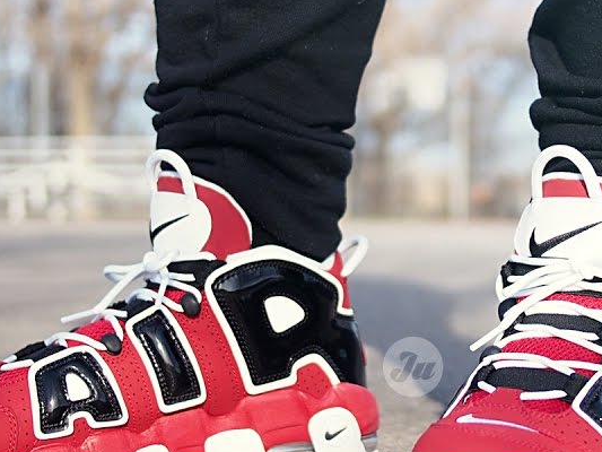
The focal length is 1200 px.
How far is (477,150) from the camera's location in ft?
59.4

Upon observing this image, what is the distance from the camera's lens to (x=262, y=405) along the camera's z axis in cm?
112

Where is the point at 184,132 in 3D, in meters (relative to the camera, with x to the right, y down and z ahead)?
(-0.11, -0.09, 1.17)

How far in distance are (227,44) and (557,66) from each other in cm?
32

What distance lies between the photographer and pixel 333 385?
45.4 inches

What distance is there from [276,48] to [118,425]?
0.38m

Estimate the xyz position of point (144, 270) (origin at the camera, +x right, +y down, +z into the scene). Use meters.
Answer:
(-0.15, 0.04, 1.15)

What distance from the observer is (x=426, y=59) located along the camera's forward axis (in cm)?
2053

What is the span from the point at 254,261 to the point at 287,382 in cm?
12

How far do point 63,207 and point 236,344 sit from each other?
12.4m

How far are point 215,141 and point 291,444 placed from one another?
30 centimetres

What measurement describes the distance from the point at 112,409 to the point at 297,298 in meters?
0.21

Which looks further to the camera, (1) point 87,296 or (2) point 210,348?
(1) point 87,296

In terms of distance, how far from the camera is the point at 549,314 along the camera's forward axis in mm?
950

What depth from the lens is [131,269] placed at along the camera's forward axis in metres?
1.14

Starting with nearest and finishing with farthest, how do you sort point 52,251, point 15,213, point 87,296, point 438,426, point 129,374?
point 438,426 < point 129,374 < point 87,296 < point 52,251 < point 15,213

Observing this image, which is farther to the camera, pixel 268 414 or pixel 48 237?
pixel 48 237

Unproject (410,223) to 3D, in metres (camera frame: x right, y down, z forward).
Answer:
(1.19, -0.03, 12.95)

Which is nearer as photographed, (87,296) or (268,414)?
(268,414)

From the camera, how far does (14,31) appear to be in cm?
2007

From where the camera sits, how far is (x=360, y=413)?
1.15 meters

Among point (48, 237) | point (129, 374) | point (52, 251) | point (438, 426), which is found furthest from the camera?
point (48, 237)

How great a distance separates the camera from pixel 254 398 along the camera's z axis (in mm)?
1118
